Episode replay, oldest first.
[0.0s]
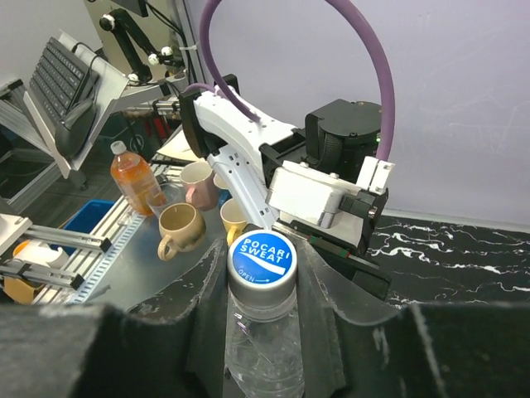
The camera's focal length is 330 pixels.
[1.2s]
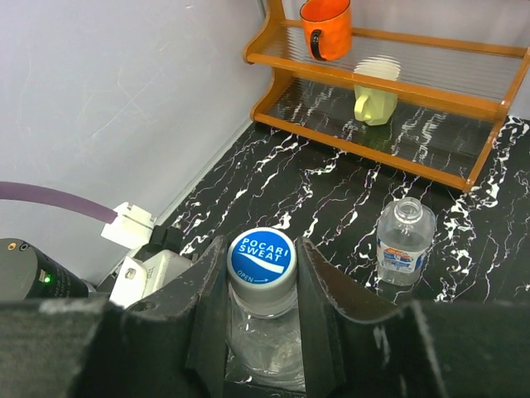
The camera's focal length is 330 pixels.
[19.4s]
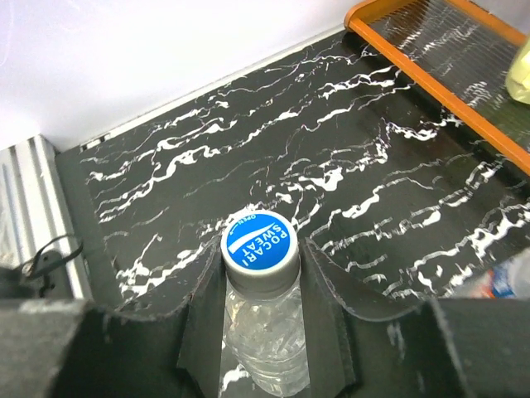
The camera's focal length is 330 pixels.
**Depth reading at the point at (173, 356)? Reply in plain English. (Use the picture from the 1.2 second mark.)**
Measured from the camera, the point at (173, 356) is 6.1 centimetres away.

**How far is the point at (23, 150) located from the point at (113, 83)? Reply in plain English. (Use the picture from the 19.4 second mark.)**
The actual distance between the point at (23, 150) and the point at (113, 83) is close to 17.3 centimetres.

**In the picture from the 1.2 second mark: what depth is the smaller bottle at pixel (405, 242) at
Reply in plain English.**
Measured from the camera, the smaller bottle at pixel (405, 242) is 38.7 centimetres away.

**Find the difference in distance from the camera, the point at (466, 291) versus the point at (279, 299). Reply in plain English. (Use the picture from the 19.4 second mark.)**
The distance from the camera to the point at (466, 291) exceeds that to the point at (279, 299) by 16.1 centimetres.

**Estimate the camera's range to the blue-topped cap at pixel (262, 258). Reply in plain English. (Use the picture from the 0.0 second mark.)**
From the lens, the blue-topped cap at pixel (262, 258) is about 12.1 centimetres away.

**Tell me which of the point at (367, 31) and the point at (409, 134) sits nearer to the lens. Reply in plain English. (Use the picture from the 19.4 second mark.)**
Out of the point at (367, 31) and the point at (409, 134), closest to the camera is the point at (409, 134).

